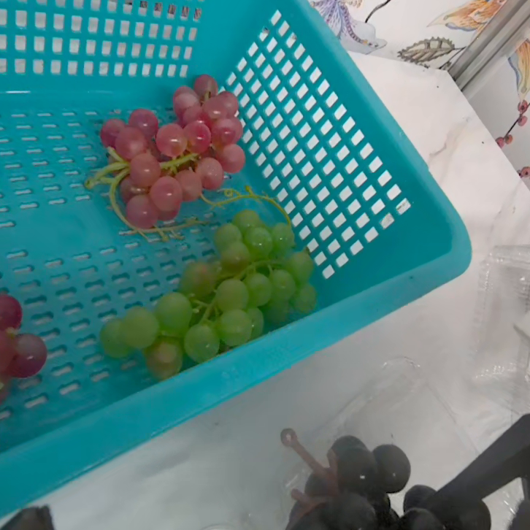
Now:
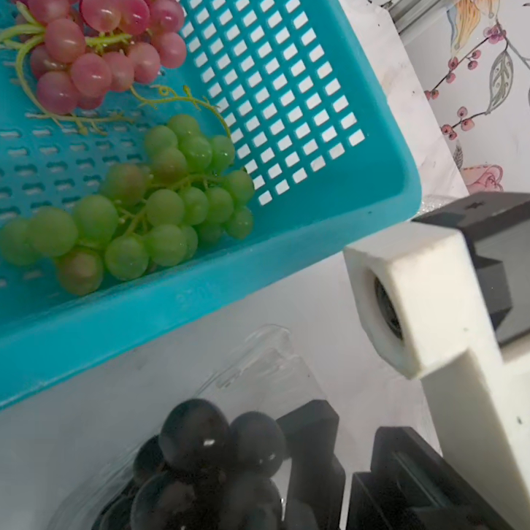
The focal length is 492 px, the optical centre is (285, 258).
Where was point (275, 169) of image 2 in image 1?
[334, 245]
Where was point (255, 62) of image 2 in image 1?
[305, 154]
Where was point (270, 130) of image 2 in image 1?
[325, 210]
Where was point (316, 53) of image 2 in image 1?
[357, 137]
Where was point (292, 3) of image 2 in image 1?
[331, 98]
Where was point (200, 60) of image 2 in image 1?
[260, 159]
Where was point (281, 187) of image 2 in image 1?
[341, 260]
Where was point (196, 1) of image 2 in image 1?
[251, 111]
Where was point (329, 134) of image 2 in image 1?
[378, 207]
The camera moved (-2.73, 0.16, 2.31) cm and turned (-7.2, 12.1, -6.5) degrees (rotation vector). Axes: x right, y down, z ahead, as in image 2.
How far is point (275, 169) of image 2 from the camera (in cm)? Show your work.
Match in image 1: (334, 245)
Lens distortion: small, but non-square pixels can throw off triangulation
Estimated depth ≈ 31.1 cm
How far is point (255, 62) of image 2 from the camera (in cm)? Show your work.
Match in image 1: (305, 154)
Lens distortion: small, but non-square pixels can throw off triangulation
Estimated depth ≈ 30.0 cm
